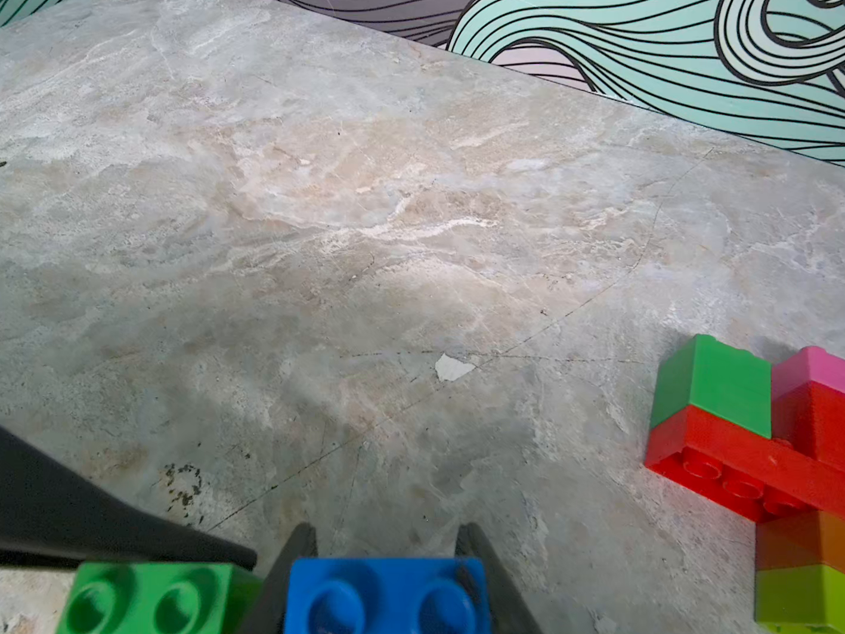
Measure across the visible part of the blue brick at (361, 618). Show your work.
True size ≈ 3.0 cm
Opposite edges: (285, 618), (491, 618)
Size in pixels = 491 - 285 = 206 px
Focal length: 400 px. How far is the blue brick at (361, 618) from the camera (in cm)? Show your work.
Depth = focal length * true size / size in pixels = 400 * 3.0 / 206 = 5.8 cm
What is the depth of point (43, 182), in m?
0.268
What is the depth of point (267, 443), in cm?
18.5
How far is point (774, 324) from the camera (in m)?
0.238
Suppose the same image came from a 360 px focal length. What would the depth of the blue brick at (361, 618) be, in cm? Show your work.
Depth = focal length * true size / size in pixels = 360 * 3.0 / 206 = 5.2 cm
